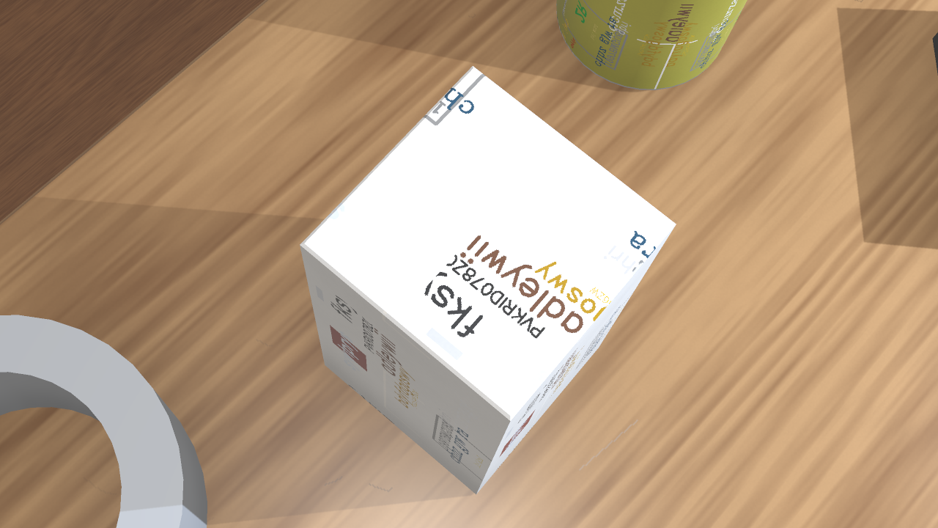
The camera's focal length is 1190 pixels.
Who is nearer to the camera, the box at (475, 275) or the surface at (721, 424)?
The box at (475, 275).
As seen in the photo, which lies farther from the camera: the surface at (92, 368) or the surface at (508, 244)?
The surface at (92, 368).
Of the surface at (547, 277) and the surface at (168, 501), which sits deeper in the scene?
The surface at (168, 501).
Please determine how far apart the box at (475, 275) and the surface at (92, 368) are. (Unit: inches) A rough figure will do.
Around 5 in.
What's the depth of the surface at (89, 329) in this frame? (Unit: inches) A rough figure will do.
Around 16 in.
